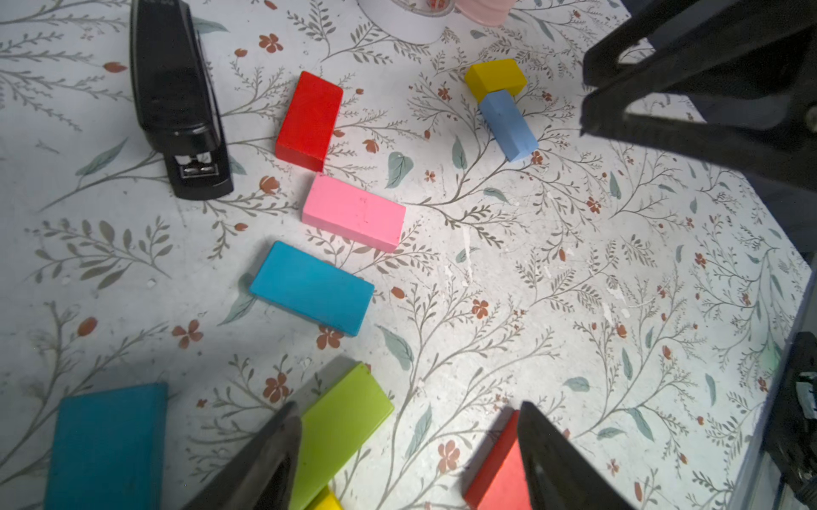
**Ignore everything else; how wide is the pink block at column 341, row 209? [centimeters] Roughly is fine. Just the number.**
3

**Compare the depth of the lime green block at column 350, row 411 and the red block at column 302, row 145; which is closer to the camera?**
lime green block

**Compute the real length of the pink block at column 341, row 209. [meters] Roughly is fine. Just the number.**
0.06

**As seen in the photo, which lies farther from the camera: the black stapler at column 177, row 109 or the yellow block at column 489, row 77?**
yellow block

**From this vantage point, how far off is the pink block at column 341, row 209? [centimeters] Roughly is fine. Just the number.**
17

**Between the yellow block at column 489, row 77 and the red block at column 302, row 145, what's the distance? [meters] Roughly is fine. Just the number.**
0.19

